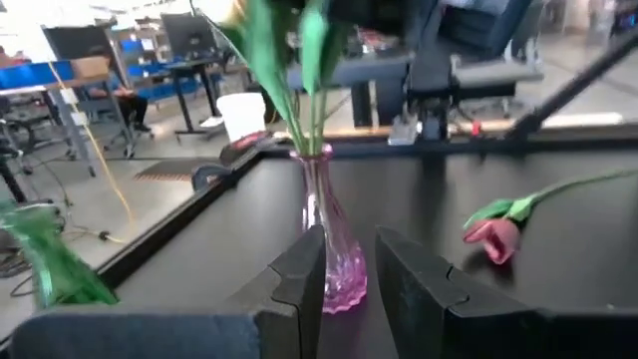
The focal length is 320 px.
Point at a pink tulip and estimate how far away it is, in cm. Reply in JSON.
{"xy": [496, 232], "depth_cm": 31.7}
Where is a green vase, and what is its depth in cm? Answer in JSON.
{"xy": [67, 283], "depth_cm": 28.5}
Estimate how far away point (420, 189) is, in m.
0.477
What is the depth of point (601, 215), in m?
0.361
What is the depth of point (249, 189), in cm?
56.6
